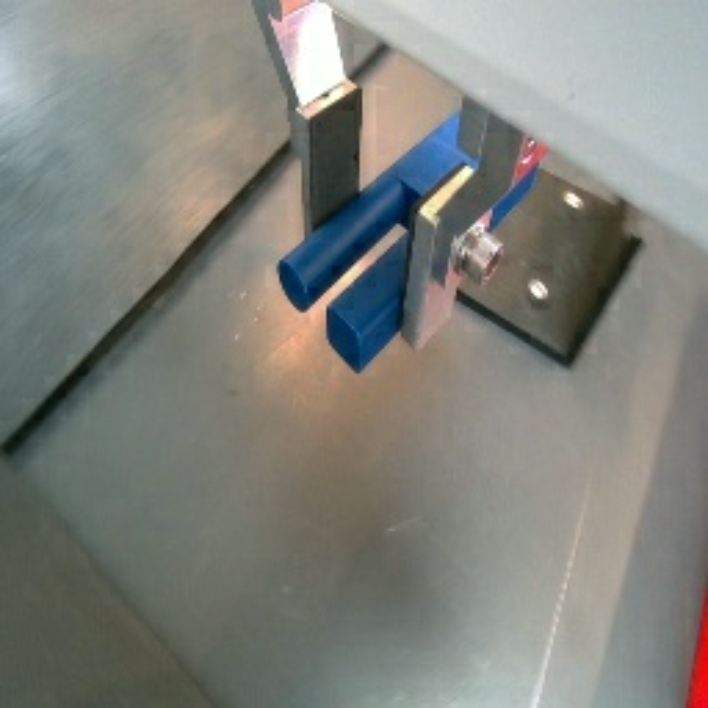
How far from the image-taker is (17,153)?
0.22 m

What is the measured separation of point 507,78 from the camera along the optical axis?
6.8cm

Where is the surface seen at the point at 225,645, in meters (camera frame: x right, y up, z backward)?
(-0.051, -0.091, -0.181)

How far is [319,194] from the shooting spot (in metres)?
0.14

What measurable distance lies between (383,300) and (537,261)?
0.18m

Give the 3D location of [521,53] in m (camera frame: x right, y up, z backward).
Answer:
(0.026, 0.034, -0.065)

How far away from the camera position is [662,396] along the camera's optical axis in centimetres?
24.1

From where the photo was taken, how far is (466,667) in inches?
7.07

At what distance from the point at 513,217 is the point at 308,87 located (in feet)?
0.68

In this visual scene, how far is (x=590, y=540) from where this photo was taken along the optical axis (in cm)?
20.5

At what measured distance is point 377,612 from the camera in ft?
0.62

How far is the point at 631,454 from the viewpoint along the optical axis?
0.23 meters

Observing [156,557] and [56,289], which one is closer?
[156,557]

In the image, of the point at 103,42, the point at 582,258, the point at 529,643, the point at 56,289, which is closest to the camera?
the point at 529,643

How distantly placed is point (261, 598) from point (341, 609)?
35 mm

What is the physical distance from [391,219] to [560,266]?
16.5 centimetres

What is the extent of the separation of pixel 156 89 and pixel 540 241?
254mm

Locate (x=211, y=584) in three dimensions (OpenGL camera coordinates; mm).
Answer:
(-60, -76, -191)

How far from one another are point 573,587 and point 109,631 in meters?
0.20

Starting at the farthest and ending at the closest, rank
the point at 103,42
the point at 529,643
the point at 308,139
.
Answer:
1. the point at 103,42
2. the point at 529,643
3. the point at 308,139

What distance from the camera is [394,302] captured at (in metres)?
0.14

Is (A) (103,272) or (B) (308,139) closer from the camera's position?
(B) (308,139)
